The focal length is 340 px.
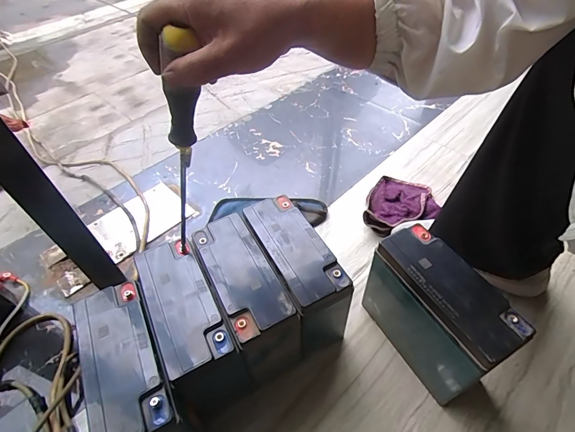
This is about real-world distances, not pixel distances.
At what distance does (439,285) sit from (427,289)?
0.016m

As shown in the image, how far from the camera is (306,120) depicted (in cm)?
94.0

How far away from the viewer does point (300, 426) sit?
17.85 inches

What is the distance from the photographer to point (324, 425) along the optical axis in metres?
0.451

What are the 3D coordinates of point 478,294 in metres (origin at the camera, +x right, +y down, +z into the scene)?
(0.215, 0.088, 0.380)

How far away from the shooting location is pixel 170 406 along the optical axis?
0.324m

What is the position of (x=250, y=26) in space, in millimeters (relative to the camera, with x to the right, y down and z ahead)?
(-27, -140, 250)

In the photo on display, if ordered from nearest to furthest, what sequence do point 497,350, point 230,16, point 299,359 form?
point 230,16 → point 497,350 → point 299,359

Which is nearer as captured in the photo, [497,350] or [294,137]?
[497,350]

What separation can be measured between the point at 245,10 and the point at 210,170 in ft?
1.877

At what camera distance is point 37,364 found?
0.523m

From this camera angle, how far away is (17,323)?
22.33 inches

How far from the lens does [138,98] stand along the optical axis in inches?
55.69

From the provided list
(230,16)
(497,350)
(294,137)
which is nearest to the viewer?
(230,16)

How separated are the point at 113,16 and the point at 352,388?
2568 millimetres

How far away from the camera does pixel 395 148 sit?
83.2cm

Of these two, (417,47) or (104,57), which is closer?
(417,47)

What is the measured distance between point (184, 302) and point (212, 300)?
3.3 centimetres

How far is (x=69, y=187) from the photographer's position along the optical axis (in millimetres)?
880

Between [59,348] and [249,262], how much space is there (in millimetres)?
372

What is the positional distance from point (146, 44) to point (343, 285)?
31.2 cm

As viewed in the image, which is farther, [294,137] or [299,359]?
[294,137]

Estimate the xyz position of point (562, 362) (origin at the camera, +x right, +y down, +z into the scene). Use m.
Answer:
(0.397, 0.212, 0.488)
